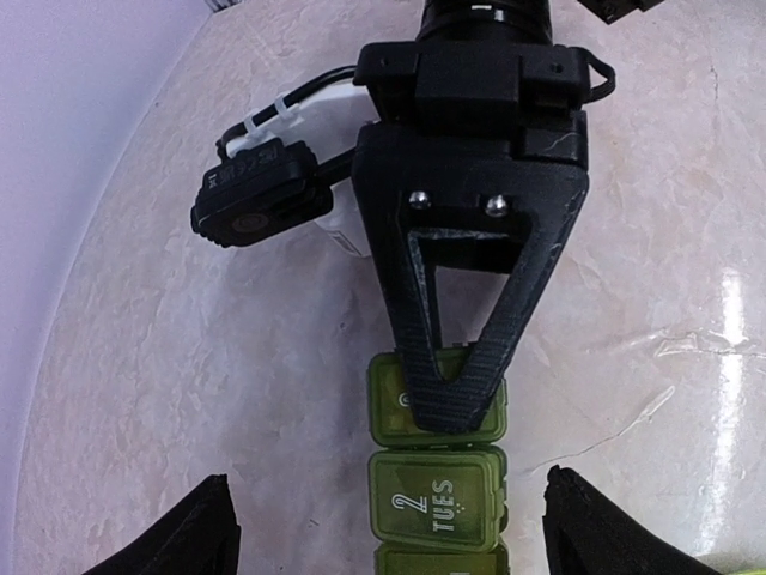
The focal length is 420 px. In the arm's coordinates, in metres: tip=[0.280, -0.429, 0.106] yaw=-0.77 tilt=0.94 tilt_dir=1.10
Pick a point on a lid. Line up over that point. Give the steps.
Lid: pixel (435, 500)
Where the gripper would land: (418, 492)
Offset right in the image ≈ 0.006 m
Offset up in the image ≈ -0.003 m
Image right, in the arm's axes = (cos(yaw), sin(yaw)) = (cos(-0.77), sin(-0.77)) = (0.718, -0.696)
Image up, in the arm's axes = (-sin(yaw), cos(yaw)) = (0.696, 0.718)
Move = offset right * image right + offset up * image up = 0.006 * (0.718, -0.696) + (-0.003) * (0.696, 0.718) = (0.002, -0.006) m
Target = tip + move = (0.280, -0.429) + (0.002, -0.006) = (0.282, -0.435) m
Length of the move = sqrt(0.002^2 + (-0.006)^2) = 0.006 m
Lined up before moving (within 0.02 m)? 0.006 < 0.02, so yes
